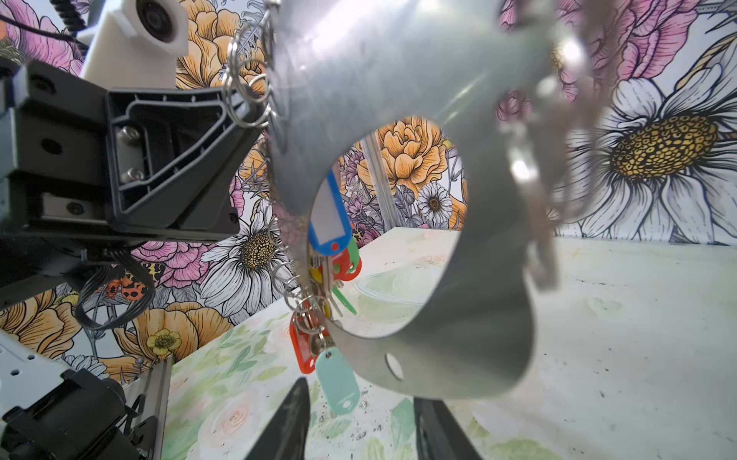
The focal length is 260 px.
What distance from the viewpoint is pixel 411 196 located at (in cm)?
84.1

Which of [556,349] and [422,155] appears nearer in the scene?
[556,349]

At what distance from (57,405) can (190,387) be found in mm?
219

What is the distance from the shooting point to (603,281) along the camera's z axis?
0.365m

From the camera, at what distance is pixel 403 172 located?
82.2 cm

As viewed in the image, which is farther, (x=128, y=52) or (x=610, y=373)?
(x=610, y=373)

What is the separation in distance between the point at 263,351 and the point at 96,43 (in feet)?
1.540

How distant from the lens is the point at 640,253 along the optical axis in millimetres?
389

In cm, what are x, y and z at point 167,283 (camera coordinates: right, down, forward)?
(-45.2, 8.7, 60.1)

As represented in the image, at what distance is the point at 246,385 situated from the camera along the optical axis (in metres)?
0.429

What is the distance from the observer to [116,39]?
148 millimetres

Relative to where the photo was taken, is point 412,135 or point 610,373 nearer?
point 610,373

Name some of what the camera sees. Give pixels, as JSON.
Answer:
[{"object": "keys", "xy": [331, 275]}]

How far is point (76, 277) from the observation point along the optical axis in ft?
0.598

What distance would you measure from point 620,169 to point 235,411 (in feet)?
2.318

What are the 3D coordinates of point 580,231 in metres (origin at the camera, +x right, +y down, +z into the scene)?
(0.429, -0.022, 0.504)

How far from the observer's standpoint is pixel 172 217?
13.4 centimetres

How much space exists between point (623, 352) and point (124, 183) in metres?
0.439
